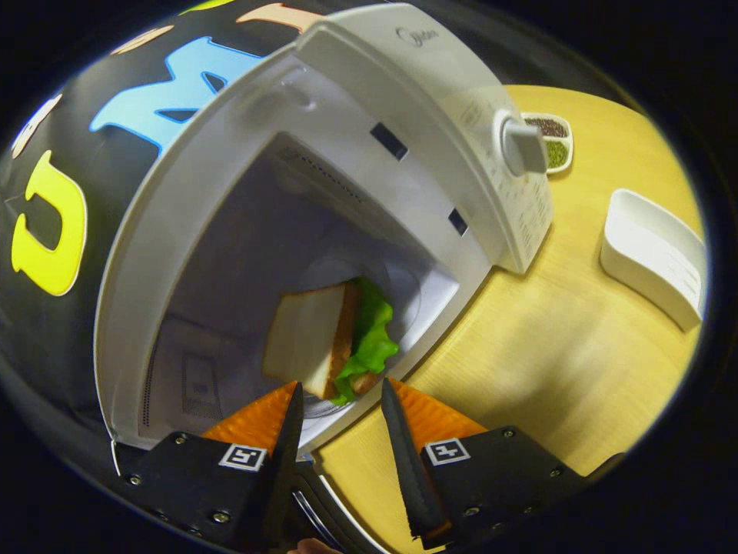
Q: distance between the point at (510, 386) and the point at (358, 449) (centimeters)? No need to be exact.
17 cm.
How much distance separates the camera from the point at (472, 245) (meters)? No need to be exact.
0.17 m.
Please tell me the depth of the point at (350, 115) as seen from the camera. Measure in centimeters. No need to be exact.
8 cm.
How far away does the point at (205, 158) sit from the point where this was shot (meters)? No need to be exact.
0.06 m.
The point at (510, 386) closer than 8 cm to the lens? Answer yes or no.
No.
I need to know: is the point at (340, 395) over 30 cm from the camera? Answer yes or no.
No.
